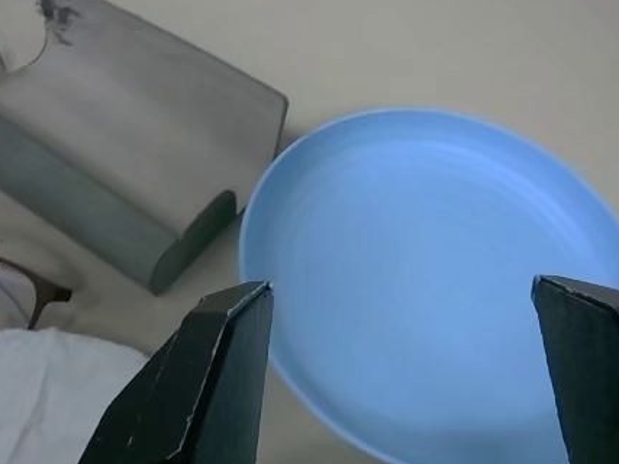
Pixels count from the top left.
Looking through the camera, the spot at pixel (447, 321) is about 25.2 centimetres away.
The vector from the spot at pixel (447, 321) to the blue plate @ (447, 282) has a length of 2.1 centimetres.
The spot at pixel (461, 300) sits 26.0 centimetres from the camera.
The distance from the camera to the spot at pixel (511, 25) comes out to 40.0 centimetres.
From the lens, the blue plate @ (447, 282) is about 26.4 centimetres away.
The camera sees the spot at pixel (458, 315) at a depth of 25.5 centimetres.
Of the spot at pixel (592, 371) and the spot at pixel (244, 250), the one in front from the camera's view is the spot at pixel (592, 371).
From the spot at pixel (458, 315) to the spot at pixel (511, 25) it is 24.6 centimetres.
